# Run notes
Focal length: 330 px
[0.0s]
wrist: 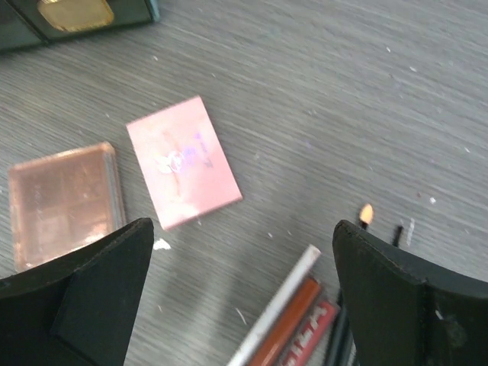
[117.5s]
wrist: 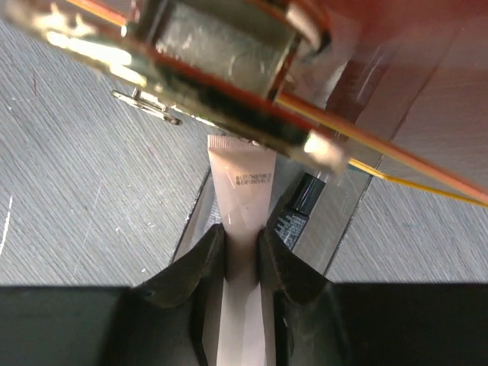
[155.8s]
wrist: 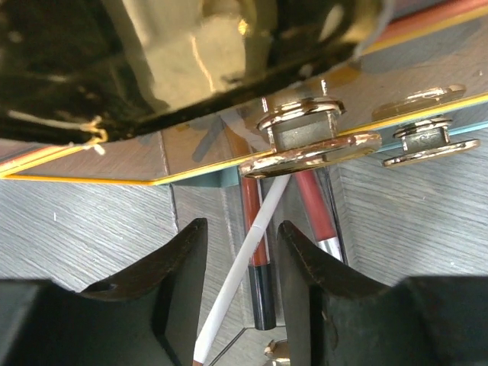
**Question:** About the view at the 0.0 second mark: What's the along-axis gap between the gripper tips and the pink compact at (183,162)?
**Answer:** 2.4 inches

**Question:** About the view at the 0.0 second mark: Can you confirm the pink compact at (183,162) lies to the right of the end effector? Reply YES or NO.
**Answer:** NO

